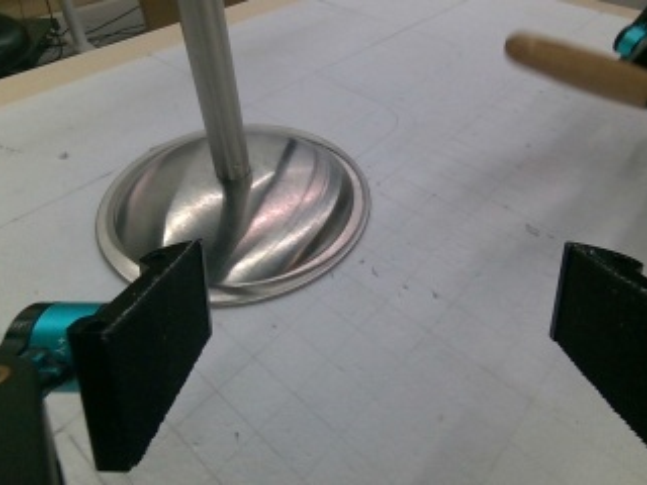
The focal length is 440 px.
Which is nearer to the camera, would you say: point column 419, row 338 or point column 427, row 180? point column 419, row 338
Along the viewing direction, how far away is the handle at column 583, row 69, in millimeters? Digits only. 213
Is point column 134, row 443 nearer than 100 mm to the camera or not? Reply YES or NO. YES
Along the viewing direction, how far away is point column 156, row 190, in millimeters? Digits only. 248
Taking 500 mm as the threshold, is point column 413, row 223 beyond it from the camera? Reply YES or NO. NO
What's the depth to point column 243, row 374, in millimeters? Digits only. 178
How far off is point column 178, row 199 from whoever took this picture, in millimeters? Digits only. 243
